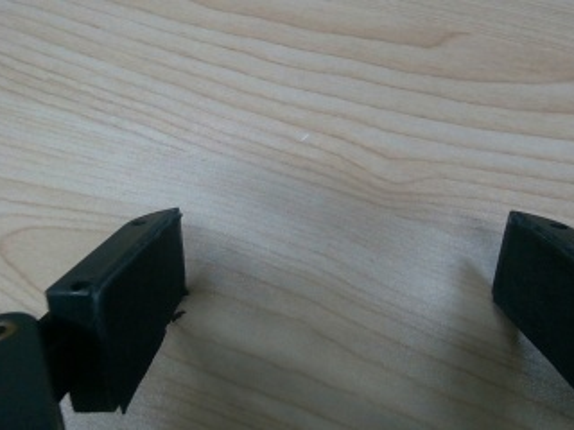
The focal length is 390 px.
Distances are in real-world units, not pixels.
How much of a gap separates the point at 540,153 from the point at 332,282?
79 mm

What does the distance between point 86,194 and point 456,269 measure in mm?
109

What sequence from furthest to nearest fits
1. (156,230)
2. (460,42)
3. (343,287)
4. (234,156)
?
(460,42)
(234,156)
(343,287)
(156,230)

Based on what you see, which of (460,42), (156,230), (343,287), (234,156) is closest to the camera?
(156,230)

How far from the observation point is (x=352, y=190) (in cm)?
11.6

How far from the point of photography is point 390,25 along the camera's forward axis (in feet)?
0.489

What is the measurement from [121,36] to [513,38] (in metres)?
0.150

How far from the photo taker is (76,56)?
5.75 inches

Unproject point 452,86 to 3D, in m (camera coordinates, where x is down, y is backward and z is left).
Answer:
(-0.045, -0.133, -0.058)

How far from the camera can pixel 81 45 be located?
149 mm

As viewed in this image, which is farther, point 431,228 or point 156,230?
point 431,228

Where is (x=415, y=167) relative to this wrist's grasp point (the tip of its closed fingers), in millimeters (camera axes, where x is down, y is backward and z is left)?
(-21, -7, -27)

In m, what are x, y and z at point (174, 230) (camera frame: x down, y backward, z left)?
(0.003, -0.084, 0.024)

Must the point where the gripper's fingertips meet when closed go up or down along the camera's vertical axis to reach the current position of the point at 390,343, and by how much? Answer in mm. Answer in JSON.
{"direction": "down", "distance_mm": 25}

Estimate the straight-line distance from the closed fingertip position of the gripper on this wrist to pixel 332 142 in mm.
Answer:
32

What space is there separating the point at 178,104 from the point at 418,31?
3.71 inches

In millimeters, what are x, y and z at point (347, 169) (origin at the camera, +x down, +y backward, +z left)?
(-14, -119, -19)

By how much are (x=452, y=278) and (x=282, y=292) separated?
0.046 m

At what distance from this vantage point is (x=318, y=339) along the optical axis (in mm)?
97

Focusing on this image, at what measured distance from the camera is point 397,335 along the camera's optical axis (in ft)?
0.316

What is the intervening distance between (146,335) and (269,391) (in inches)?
1.38

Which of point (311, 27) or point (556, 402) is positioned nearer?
point (556, 402)

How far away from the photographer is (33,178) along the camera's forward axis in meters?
0.122

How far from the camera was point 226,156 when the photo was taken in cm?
12.3

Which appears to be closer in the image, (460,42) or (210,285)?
(210,285)

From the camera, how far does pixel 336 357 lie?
9.5cm

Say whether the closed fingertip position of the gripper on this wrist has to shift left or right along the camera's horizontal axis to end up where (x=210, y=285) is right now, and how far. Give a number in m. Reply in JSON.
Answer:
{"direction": "left", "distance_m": 0.033}
